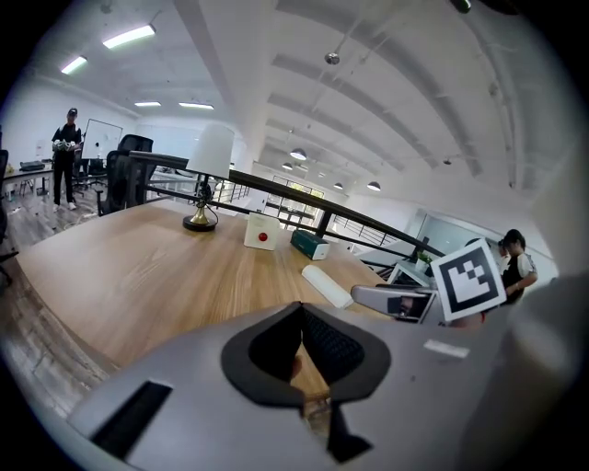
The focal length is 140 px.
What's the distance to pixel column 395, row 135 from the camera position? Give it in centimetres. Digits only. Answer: 298.3
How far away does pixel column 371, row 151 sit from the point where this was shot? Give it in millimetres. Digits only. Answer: 4163
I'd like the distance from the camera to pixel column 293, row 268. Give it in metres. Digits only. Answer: 0.456
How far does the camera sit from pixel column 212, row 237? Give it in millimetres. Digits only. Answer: 460
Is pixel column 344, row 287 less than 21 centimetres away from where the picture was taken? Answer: no
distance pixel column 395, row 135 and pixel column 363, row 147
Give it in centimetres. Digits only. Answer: 126.8
